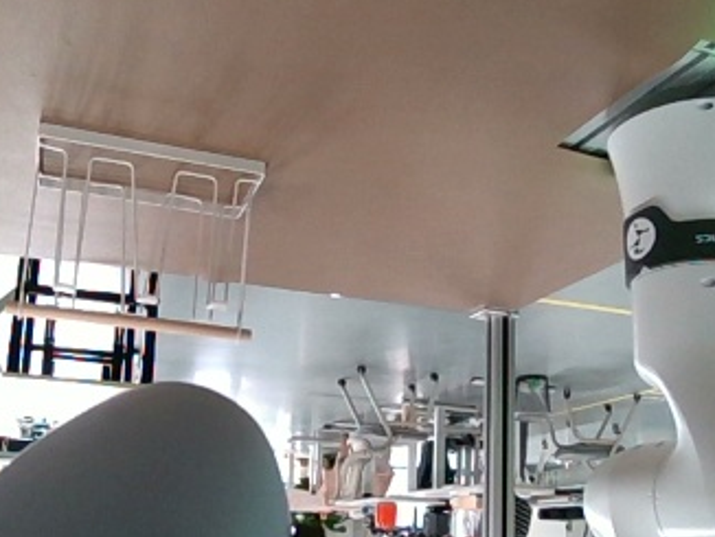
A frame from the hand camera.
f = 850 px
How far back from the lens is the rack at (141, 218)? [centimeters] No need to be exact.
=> 105 cm
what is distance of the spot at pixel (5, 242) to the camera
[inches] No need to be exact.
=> 47 in
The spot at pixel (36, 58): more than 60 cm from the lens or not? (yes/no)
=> yes
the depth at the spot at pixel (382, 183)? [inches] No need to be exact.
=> 38 in
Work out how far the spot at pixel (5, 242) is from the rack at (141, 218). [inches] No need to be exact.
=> 11 in
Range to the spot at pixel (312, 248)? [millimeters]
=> 1182 mm
